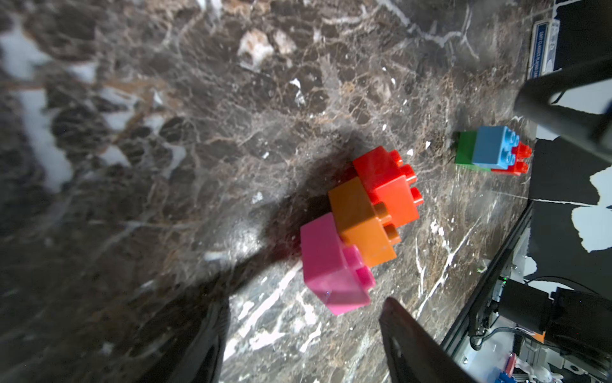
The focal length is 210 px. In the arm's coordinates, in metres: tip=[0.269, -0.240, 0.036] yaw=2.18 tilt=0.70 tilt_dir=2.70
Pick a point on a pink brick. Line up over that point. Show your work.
Pink brick: at (331, 275)
Spot straight below the gripper: (276, 284)
Gap right in the picture ≈ 0.007 m
Gap up in the picture ≈ 0.017 m
Picture right, in the arm's axes = (cos(yaw), sin(yaw)) = (cos(2.18), sin(2.18)) = (-0.572, 0.820)
Picture up, in the arm's axes = (-sin(yaw), cos(yaw)) = (-0.820, -0.572)
Move = gap right * picture right + gap up * picture up = 0.007 * (-0.572, 0.820) + 0.017 * (-0.820, -0.572) = (-0.018, -0.004) m
New position = tip + move = (0.269, -0.240) + (-0.018, -0.004) = (0.251, -0.244) m
Distance to move = sqrt((-0.018)^2 + (-0.004)^2) = 0.018 m
Lined up already (within 0.02 m)? 0.018 < 0.02, so yes
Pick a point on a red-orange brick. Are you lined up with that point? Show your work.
Red-orange brick: at (387, 185)
Spot straight below the gripper: (276, 284)
Gap right in the picture ≈ 0.044 m
Gap up in the picture ≈ 0.049 m
Picture right, in the arm's axes = (cos(yaw), sin(yaw)) = (cos(2.18), sin(2.18)) = (-0.572, 0.820)
Picture up, in the arm's axes = (-sin(yaw), cos(yaw)) = (-0.820, -0.572)
Move = gap right * picture right + gap up * picture up = 0.044 * (-0.572, 0.820) + 0.049 * (-0.820, -0.572) = (-0.065, 0.008) m
New position = tip + move = (0.269, -0.240) + (-0.065, 0.008) = (0.204, -0.232) m
Distance to move = sqrt((-0.065)^2 + 0.008^2) = 0.065 m
Lined up (within 0.02 m)? 0.065 >= 0.02, so no
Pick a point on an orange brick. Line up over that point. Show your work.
Orange brick: at (361, 228)
Spot straight below the gripper: (276, 284)
Gap right in the picture ≈ 0.025 m
Gap up in the picture ≈ 0.032 m
Picture right, in the arm's axes = (cos(yaw), sin(yaw)) = (cos(2.18), sin(2.18)) = (-0.572, 0.820)
Picture up, in the arm's axes = (-sin(yaw), cos(yaw)) = (-0.820, -0.572)
Move = gap right * picture right + gap up * picture up = 0.025 * (-0.572, 0.820) + 0.032 * (-0.820, -0.572) = (-0.041, 0.002) m
New position = tip + move = (0.269, -0.240) + (-0.041, 0.002) = (0.228, -0.238) m
Distance to move = sqrt((-0.041)^2 + 0.002^2) = 0.041 m
Lined up already (within 0.02 m)? 0.041 >= 0.02, so no
